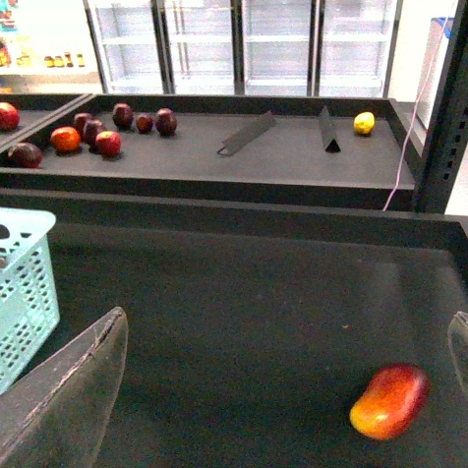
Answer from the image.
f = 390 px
<question>Along the gripper's pointing direction, how far is the fingertip plane from the orange-red fruit @ x=391, y=401? Roughly is fine. Reply in plain English.</question>
<answer>Only counting the approach direction, the orange-red fruit @ x=391, y=401 is forward of the fingertip plane by 22 centimeters.</answer>
<question>In the tool frame, what's the up-or-down component of the offset to the orange-red fruit @ x=391, y=401 from the tool axis? Roughly is fine. Reply in plain English.</question>
<answer>In the wrist camera image, the vertical offset of the orange-red fruit @ x=391, y=401 from the gripper's pointing line is 32 centimeters down.</answer>
<question>Does the orange-red fruit @ x=391, y=401 appear on the left or right relative to the tool tip? Reply in plain English.</question>
<answer>Relative to the end effector, the orange-red fruit @ x=391, y=401 falls on the right.</answer>
